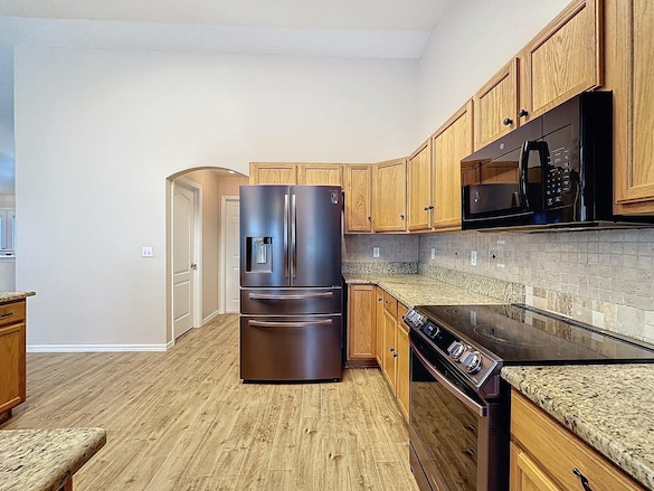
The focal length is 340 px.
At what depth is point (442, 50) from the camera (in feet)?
10.7

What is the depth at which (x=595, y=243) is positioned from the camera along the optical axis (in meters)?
1.48

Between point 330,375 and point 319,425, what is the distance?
0.73m

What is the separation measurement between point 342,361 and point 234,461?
154 cm

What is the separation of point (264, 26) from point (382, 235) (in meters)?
2.51

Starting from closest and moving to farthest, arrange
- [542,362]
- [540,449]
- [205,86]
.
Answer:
[540,449]
[542,362]
[205,86]

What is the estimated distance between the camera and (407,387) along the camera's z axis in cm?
220

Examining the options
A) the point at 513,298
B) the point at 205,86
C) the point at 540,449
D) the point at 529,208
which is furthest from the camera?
the point at 205,86

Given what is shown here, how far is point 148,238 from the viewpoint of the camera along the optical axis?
160 inches

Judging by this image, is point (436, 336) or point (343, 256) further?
point (343, 256)

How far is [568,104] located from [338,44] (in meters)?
3.25

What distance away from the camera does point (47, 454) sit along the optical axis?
2.05 ft

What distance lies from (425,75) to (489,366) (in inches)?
141

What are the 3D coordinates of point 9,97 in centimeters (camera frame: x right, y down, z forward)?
(-452, -211, 495)

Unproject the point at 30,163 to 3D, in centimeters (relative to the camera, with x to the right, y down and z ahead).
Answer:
(-342, -95, 401)

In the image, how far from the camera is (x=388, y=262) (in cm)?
403

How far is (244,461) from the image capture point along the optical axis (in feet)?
6.72

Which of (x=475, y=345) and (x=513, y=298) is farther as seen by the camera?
(x=513, y=298)

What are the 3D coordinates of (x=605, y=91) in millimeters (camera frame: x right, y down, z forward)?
(834, -462, 1009)

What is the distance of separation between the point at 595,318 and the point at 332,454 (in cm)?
161

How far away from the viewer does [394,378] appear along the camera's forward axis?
259 centimetres

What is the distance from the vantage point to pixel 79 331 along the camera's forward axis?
406 centimetres

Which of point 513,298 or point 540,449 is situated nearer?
point 540,449
